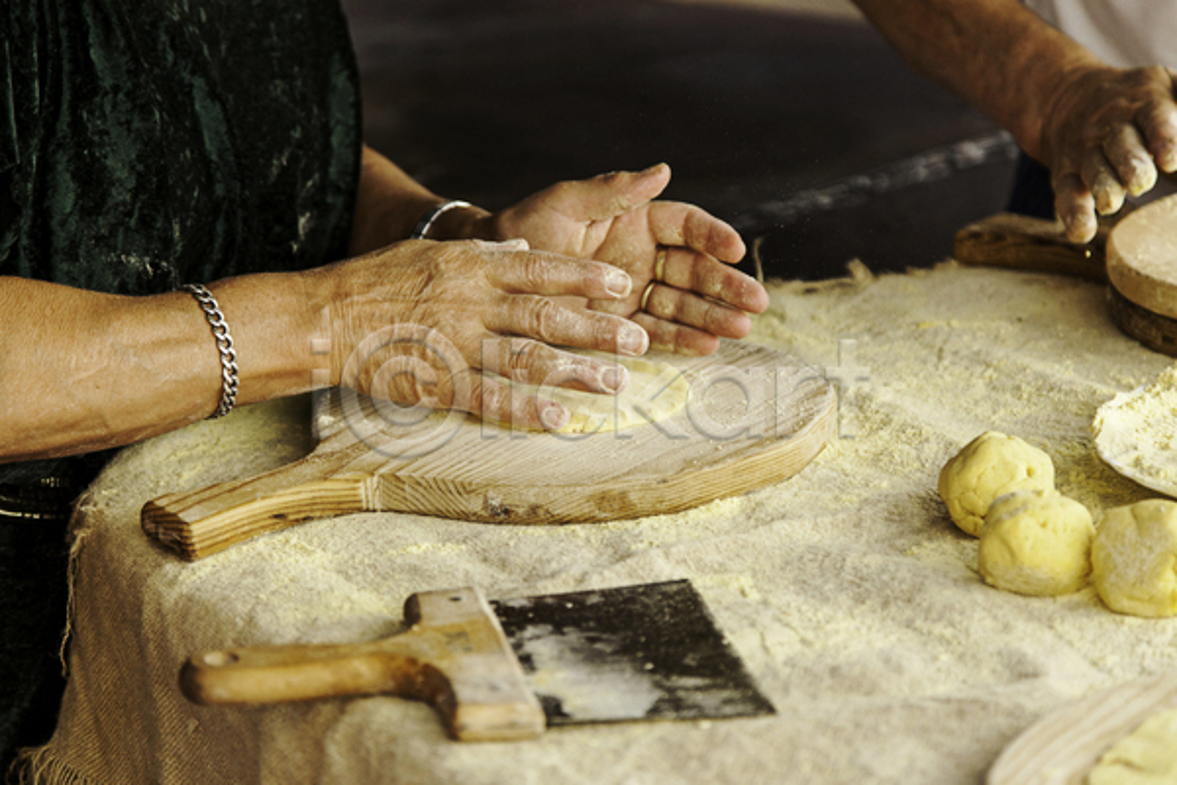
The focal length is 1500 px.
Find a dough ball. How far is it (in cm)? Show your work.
Pixel: (991, 475)
Edges: (944, 501), (1040, 450)
Span in pixels = √((1040 - 944)² + (501 - 450)²) = 109 px
True span ≈ 5.5 cm
Distance from the camera = focal length · true span / span in pixels = 1500 · 5.5 / 109 = 75.7 cm
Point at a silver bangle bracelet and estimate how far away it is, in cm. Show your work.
Pixel: (220, 346)
Edges: (203, 285), (232, 407)
Span in pixels = √((232 - 203)² + (407 - 285)²) = 125 px
True span ≈ 6.8 cm
Distance from the camera = focal length · true span / span in pixels = 1500 · 6.8 / 125 = 81.6 cm
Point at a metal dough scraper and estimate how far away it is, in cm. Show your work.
Pixel: (511, 664)
Edges: (181, 676), (734, 658)
Span in pixels = √((734 - 181)² + (676 - 658)²) = 553 px
True span ≈ 23.8 cm
Distance from the camera = focal length · true span / span in pixels = 1500 · 23.8 / 553 = 64.6 cm
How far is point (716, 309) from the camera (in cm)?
98.4
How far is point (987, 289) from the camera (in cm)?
113.1
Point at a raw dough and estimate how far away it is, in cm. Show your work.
Pixel: (624, 405)
Edges: (514, 393), (689, 389)
Span in pixels = √((689 - 514)² + (393 - 389)²) = 175 px
True span ≈ 10.2 cm
Distance from the camera = focal length · true span / span in pixels = 1500 · 10.2 / 175 = 87.4 cm
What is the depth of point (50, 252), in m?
0.87
